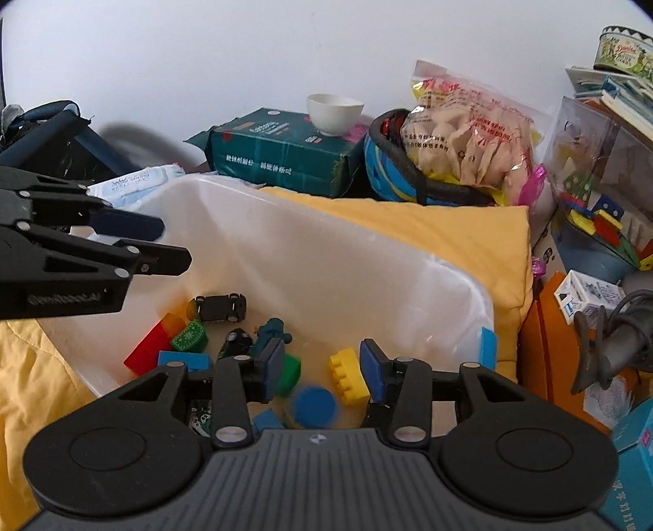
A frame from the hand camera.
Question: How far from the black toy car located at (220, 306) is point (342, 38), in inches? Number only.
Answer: 20.4

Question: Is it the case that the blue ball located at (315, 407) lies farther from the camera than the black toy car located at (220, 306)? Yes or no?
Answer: No

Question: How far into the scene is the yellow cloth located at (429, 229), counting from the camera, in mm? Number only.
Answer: 348

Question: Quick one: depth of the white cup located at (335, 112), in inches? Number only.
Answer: 17.1

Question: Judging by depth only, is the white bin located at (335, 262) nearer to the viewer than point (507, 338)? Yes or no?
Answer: Yes

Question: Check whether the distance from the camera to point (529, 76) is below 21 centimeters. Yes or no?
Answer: No

